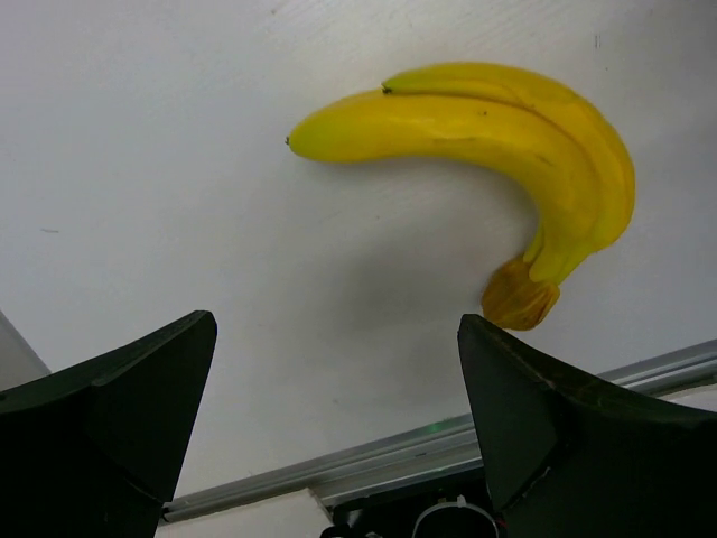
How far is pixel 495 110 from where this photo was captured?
18.3 centimetres

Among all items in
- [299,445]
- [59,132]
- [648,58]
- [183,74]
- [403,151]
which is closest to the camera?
[403,151]

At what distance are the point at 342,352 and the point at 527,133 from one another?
0.640 ft

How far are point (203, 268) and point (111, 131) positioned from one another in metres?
0.104

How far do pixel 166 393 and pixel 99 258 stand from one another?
0.243 meters

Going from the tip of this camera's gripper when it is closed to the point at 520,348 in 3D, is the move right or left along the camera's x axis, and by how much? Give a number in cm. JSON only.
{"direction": "right", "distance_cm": 4.7}

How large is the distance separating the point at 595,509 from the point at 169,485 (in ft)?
0.335

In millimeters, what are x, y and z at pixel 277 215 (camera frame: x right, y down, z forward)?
(-47, -37, 284)

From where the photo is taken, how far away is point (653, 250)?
10.29 inches

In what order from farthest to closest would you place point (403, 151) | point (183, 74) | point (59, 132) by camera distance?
point (59, 132), point (183, 74), point (403, 151)

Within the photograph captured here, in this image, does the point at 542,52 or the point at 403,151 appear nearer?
the point at 403,151

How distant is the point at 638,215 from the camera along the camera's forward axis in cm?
25.5

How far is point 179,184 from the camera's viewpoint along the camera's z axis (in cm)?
28.4

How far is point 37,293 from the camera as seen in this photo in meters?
0.333

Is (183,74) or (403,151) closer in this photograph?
(403,151)

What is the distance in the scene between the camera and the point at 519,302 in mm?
235

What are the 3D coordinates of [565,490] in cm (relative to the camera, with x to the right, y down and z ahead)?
(3.6, 3.6, 7.3)

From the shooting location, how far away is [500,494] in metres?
0.107

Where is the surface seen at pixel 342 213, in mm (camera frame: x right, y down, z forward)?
(-5, -38, 278)

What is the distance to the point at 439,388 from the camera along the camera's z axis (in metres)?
0.320

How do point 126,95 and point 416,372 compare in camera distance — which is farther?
point 416,372

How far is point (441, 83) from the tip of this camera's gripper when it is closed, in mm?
114

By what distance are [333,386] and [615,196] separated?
22.3cm

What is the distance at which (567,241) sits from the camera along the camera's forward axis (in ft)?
0.700

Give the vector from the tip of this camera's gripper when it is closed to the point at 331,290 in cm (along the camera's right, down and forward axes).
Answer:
(-0.8, -0.5, 15.1)

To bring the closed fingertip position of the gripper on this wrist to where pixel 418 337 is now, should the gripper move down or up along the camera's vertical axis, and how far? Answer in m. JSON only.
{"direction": "down", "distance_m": 0.028}

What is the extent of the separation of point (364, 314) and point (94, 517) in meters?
0.228
